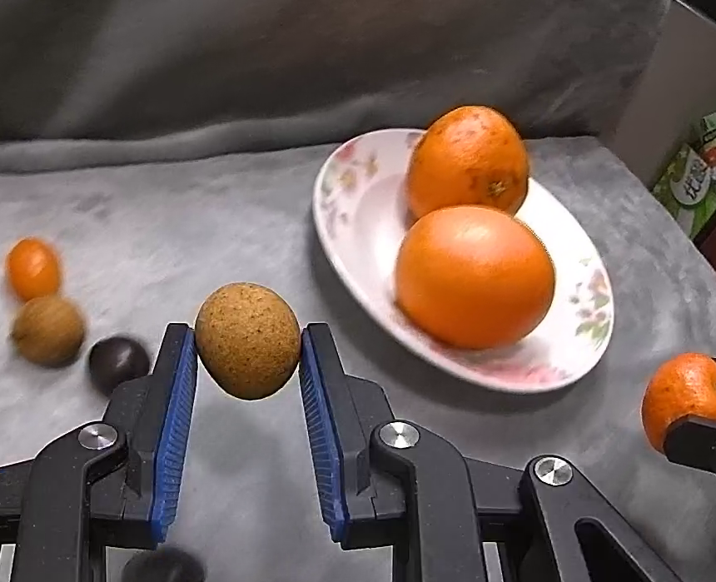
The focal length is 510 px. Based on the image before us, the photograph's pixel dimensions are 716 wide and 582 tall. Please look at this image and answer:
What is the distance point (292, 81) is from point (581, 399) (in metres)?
0.241

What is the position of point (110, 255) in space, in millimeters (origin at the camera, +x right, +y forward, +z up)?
(-110, 210, 14)

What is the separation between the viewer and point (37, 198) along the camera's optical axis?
21.2cm

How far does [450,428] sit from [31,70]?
26.2 cm

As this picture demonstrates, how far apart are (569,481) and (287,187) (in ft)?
0.766

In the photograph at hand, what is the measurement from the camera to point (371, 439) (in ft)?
0.282

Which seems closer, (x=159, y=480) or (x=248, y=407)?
(x=159, y=480)

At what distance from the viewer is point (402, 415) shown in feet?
0.706

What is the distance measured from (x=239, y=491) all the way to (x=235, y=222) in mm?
134

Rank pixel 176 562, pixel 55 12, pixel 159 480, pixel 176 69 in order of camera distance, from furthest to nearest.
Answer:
pixel 176 69 > pixel 55 12 > pixel 176 562 > pixel 159 480

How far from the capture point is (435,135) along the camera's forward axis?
0.255m

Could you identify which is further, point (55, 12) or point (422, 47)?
point (422, 47)

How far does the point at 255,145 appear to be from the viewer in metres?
0.297

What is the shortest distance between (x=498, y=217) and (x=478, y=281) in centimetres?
3.4

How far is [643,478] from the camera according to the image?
0.233m

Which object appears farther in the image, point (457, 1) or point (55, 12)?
point (457, 1)

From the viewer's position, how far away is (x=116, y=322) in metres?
0.192

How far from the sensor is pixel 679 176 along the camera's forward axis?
71.8 cm

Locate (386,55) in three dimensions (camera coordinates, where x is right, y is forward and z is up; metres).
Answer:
(0.023, 0.299, 0.146)

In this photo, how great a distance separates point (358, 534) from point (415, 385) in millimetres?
154

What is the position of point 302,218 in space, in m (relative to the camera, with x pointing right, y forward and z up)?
(-0.029, 0.268, 0.038)

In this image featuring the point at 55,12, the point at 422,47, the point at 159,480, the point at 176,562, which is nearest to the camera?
the point at 159,480

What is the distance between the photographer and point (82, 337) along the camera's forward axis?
171mm
